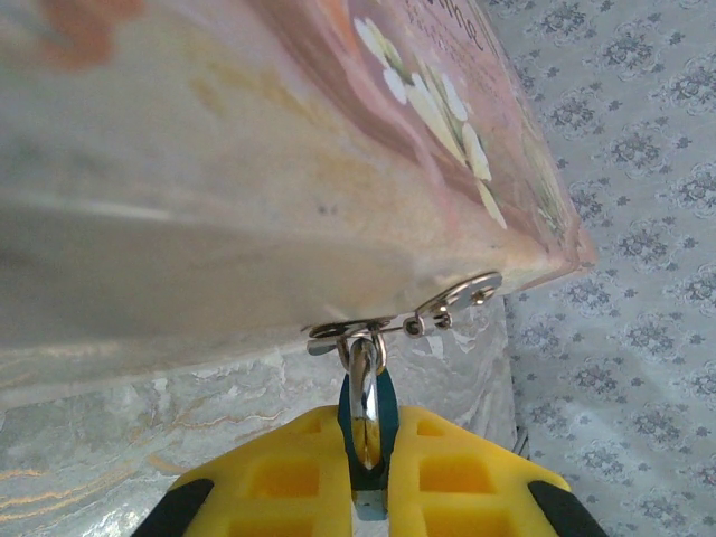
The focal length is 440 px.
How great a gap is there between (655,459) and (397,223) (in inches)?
25.02

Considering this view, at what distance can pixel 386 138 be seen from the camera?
2.72 inches

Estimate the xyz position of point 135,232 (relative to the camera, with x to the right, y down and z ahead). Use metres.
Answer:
(-0.021, -0.004, 0.042)

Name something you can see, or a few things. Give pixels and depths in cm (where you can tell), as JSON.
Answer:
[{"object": "blue padlock", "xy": [386, 396], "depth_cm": 8.1}, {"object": "metal hasp", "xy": [448, 308]}]

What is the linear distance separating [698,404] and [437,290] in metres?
0.587

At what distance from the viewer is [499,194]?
9.9 cm

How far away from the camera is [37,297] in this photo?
43 mm

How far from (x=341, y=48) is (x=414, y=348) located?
0.982 feet

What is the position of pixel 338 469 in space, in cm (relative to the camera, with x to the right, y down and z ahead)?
(-0.3, 3.1, 6.7)

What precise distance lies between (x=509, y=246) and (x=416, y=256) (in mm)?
34

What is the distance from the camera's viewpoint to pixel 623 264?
521 mm

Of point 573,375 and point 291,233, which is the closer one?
point 291,233

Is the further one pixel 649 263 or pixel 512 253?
pixel 649 263

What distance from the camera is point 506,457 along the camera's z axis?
0.069 m

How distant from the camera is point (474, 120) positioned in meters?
0.106

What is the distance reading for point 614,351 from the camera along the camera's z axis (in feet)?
1.765

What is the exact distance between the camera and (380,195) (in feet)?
0.207

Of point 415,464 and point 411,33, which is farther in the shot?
point 411,33
